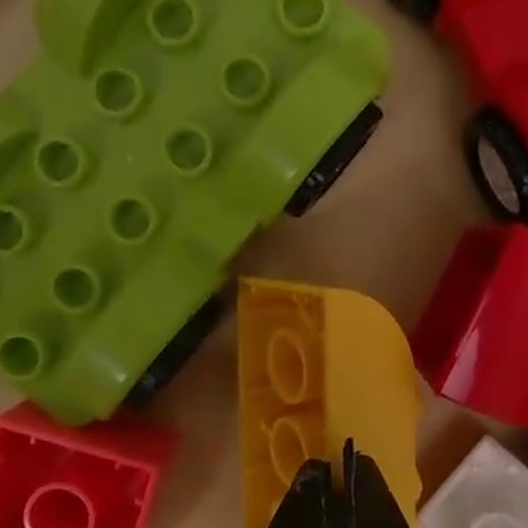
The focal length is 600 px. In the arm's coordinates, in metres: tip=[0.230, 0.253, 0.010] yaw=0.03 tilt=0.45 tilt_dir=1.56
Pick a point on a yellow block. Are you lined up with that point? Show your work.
Yellow block: at (365, 371)
Where the gripper would land: (329, 458)
Error right in the image ~ 0.006 m
Error up in the image ~ 0.019 m
Image right, in the arm's axes = (cos(yaw), sin(yaw)) = (cos(0.03), sin(0.03)) = (1.000, 0.030)
Image up, in the arm's axes = (-sin(yaw), cos(yaw)) = (-0.030, 1.000)
Move = error right * image right + error up * image up = 0.006 * (1.000, 0.030) + 0.019 * (-0.030, 1.000) = (0.005, 0.019) m
Target = tip + move = (0.230, 0.253) + (0.005, 0.019) = (0.235, 0.272) m
Distance to move = sqrt(0.005**2 + 0.019**2) = 0.01965 m
Lined up (within 0.02 m)? 0.01965 < 0.02, so yes
